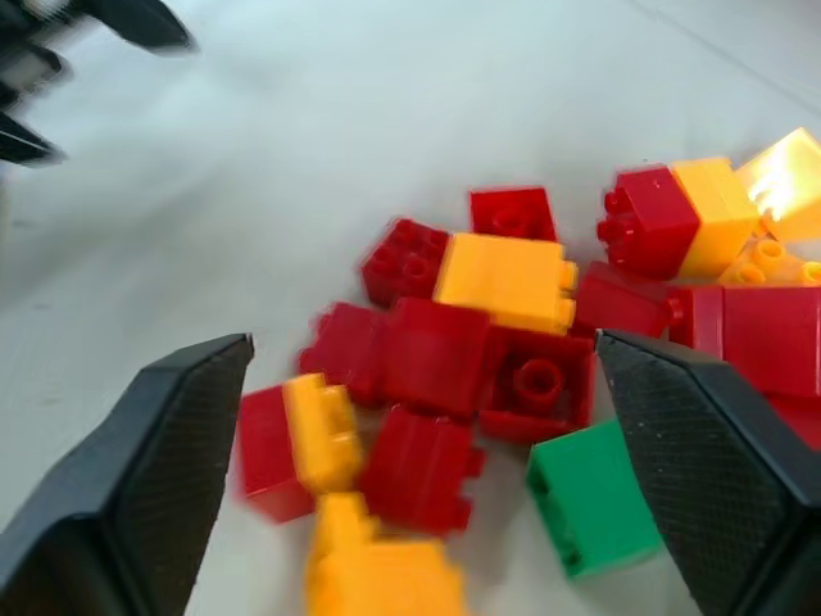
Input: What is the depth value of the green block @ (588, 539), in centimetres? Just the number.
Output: 11.6
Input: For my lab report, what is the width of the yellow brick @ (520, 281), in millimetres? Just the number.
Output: 41
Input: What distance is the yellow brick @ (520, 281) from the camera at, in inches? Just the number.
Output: 6.2
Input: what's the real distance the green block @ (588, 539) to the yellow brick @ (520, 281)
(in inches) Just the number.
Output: 2.9
